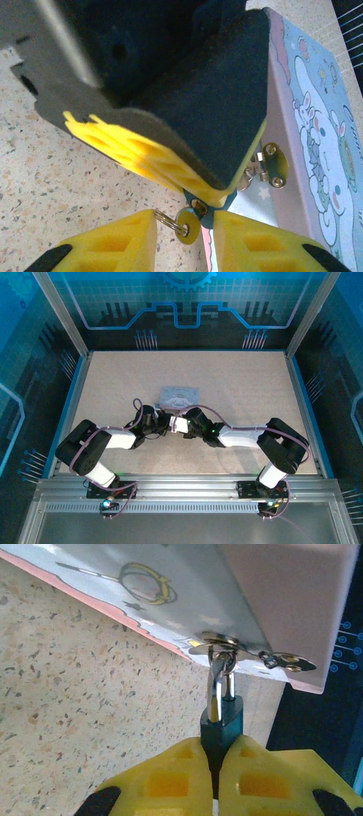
> Say how far the tool tip is from the pale cartoon-printed tin at (106, 552).
[A] 1.5 in [B] 2.7 in [C] 0.8 in
B
> Say how far the tool tip is from the dark blue padlock at (227, 723).
0.6 in
